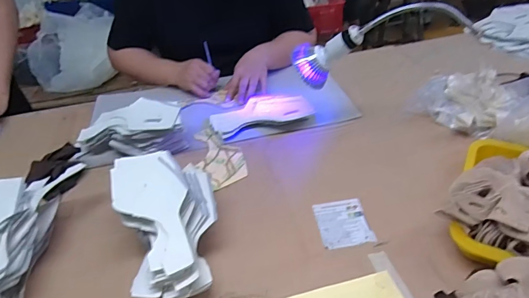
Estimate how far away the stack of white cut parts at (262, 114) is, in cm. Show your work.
Edge pixels: (210, 125), (307, 100)
Real size ≈ 21.2 cm
Size in the image = sqrt((307 - 210)^2 + (125 - 100)^2) = 100 px
Focal length ≈ 390 px
Depth = focal length * real size / size in the image = 390 * 21.2 / 100 = 82.7 cm
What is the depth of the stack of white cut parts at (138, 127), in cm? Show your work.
Edge pixels: (76, 140), (181, 122)
Real size ≈ 21.1 cm
Size in the image = sqrt((181 - 76)^2 + (140 - 122)^2) = 107 px
Depth = focal length * real size / size in the image = 390 * 21.1 / 107 = 76.9 cm
